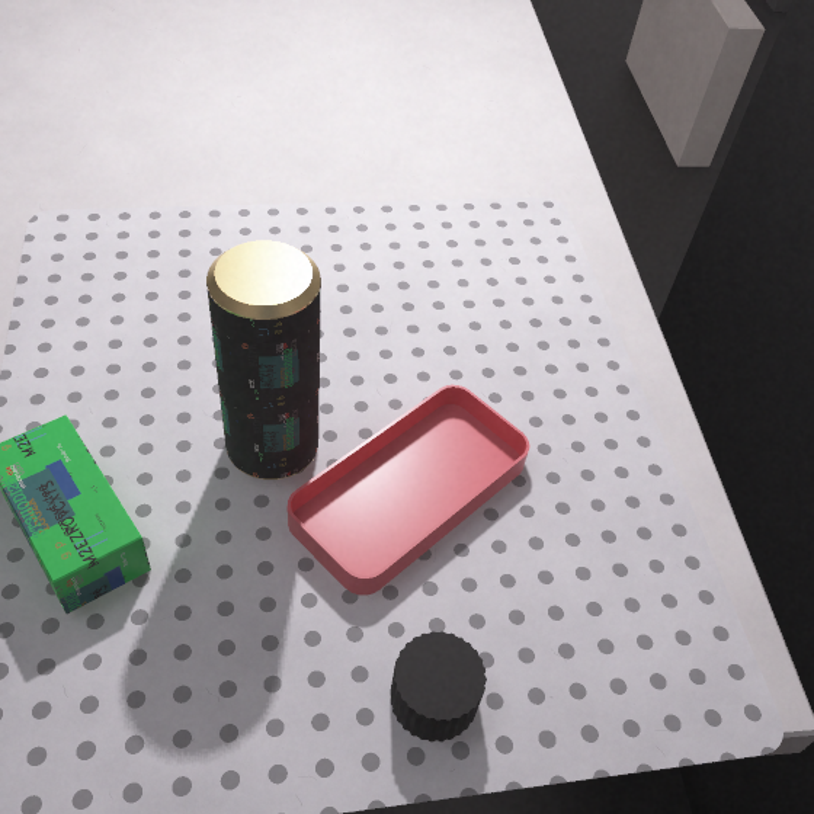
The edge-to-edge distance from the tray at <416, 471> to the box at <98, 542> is 74 mm.
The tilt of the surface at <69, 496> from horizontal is 0°.
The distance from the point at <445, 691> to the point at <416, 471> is 142 mm.
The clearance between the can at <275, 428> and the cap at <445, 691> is 124 mm.
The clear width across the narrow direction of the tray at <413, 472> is 64 mm.
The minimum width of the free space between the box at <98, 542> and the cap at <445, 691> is 137 mm.
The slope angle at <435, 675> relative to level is 0°.
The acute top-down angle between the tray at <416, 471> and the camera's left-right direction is 44°.
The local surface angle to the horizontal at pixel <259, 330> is 90°.
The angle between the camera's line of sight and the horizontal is 50°.
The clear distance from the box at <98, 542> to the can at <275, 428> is 67 mm.
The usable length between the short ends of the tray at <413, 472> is 133 mm.
